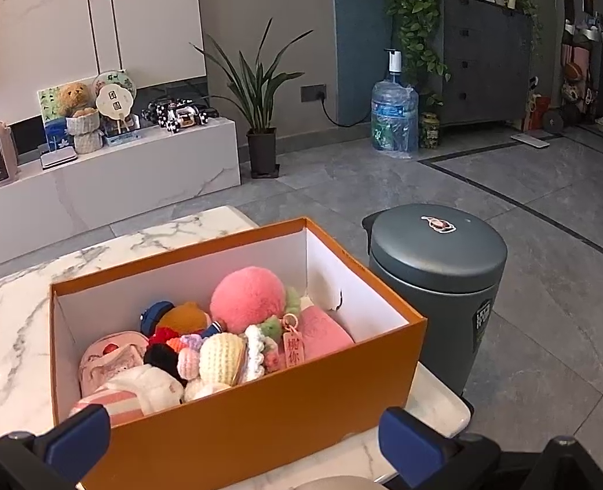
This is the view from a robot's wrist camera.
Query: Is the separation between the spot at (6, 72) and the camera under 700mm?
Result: No.
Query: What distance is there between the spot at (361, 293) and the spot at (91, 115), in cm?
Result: 152.5cm.
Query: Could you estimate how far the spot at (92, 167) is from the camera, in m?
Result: 1.530m.
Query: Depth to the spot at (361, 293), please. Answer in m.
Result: 0.421m.
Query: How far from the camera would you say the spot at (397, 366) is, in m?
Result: 0.348m.
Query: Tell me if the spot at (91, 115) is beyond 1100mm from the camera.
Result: Yes.
